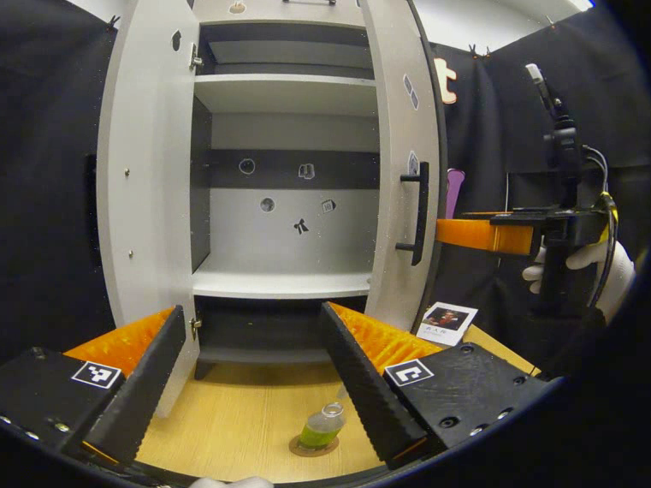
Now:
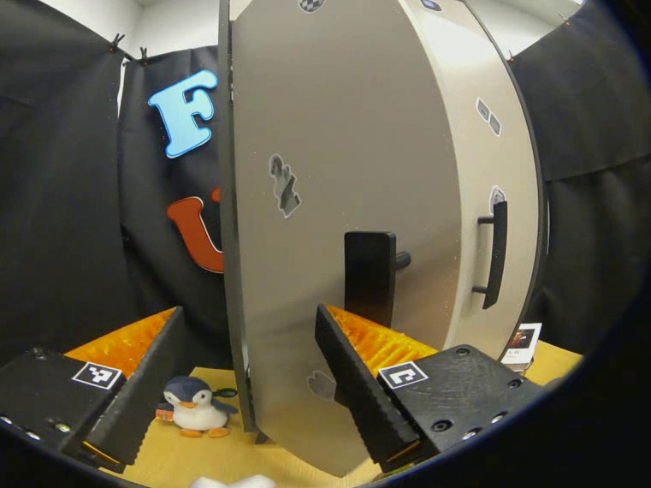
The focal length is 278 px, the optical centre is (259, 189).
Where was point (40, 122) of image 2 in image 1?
[46, 91]
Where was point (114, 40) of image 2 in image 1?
[110, 21]
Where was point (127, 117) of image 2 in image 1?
hidden
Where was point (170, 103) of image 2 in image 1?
hidden
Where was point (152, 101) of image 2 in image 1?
hidden
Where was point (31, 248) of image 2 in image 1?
[32, 193]
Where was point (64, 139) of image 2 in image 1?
[65, 105]
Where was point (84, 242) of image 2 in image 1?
[75, 190]
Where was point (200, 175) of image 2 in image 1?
hidden
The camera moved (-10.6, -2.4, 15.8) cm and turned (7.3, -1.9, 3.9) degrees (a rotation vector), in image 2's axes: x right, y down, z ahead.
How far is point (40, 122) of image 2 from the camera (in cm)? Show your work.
Same point in image 1: (46, 91)
Lens distortion: too large to triangulate
Estimated depth ≈ 54.5 cm
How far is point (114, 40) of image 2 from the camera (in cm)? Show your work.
Same point in image 1: (110, 21)
Lens distortion: too large to triangulate
Estimated depth ≈ 77.9 cm
